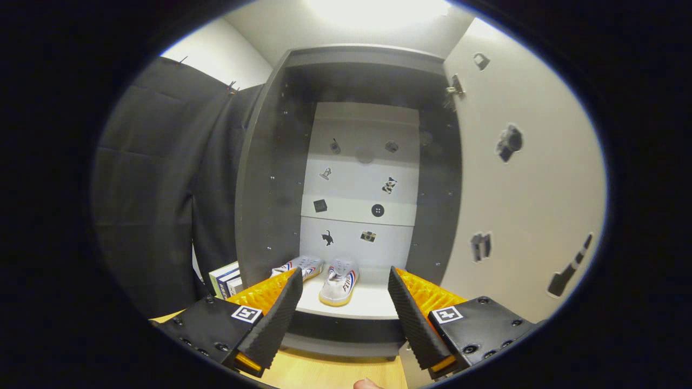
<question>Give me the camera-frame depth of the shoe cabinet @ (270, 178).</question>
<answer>311 mm</answer>
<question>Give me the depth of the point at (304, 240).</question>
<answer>521 mm</answer>
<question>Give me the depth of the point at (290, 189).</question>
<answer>423 mm</answer>
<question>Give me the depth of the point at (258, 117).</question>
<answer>225 mm</answer>
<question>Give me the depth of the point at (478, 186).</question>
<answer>199 mm</answer>
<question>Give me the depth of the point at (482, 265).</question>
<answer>162 mm</answer>
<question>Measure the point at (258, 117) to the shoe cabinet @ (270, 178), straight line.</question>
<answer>135 mm</answer>
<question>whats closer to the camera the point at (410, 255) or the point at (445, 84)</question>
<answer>The point at (445, 84)</answer>
